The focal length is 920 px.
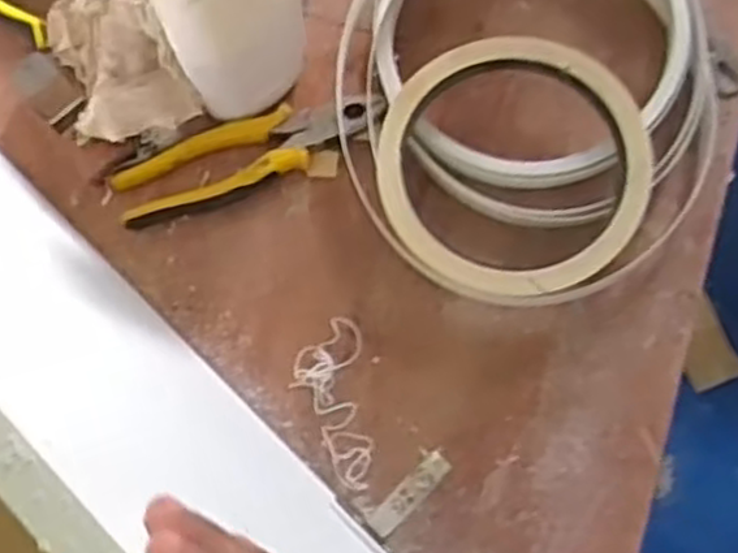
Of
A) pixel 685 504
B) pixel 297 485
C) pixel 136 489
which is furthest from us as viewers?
pixel 685 504

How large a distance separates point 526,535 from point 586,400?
100mm

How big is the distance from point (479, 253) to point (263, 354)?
0.17 metres

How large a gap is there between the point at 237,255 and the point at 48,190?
6.12 inches

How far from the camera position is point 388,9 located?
2.291 feet

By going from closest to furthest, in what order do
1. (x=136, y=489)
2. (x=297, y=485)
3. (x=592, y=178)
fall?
(x=136, y=489), (x=297, y=485), (x=592, y=178)

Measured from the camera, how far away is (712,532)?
4.317 feet

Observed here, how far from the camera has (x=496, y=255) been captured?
2.176 feet

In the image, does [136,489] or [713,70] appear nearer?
[136,489]

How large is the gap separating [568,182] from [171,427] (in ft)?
1.08

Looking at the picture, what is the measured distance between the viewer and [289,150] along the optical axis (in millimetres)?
680

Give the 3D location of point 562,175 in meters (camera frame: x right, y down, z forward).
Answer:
(0.139, -0.074, 0.668)

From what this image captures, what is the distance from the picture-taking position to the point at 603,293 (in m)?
0.66

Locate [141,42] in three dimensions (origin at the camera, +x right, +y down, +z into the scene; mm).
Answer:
(-161, -166, 640)

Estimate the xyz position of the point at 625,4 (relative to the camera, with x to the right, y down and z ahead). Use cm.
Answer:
(19.8, -21.1, 71.0)

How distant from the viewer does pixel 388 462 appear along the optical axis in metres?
0.64

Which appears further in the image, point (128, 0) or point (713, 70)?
point (713, 70)

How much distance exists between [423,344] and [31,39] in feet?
1.28

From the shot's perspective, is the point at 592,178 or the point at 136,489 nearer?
the point at 136,489

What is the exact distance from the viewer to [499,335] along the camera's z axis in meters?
0.65

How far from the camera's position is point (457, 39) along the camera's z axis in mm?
721

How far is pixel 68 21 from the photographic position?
2.265 ft

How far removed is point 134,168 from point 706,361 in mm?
962
